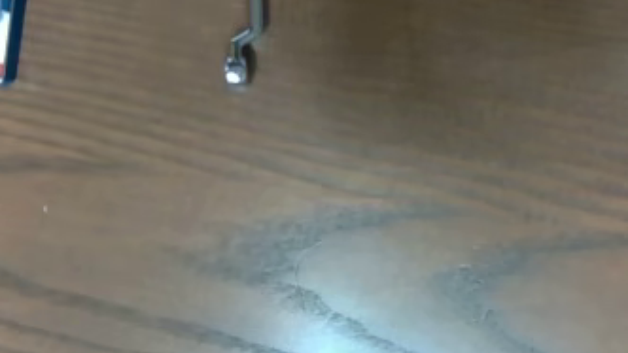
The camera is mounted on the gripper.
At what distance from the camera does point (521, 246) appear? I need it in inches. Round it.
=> The camera is 10 inches from point (521, 246).
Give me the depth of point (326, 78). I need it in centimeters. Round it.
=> I'd say 27 centimeters.
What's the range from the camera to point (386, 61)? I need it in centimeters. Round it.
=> The camera is 27 centimeters from point (386, 61).
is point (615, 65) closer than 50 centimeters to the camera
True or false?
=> true
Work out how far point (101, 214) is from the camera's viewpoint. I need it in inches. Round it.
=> Point (101, 214) sits about 12 inches away.
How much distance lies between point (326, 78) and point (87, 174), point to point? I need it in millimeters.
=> ~117 millimeters
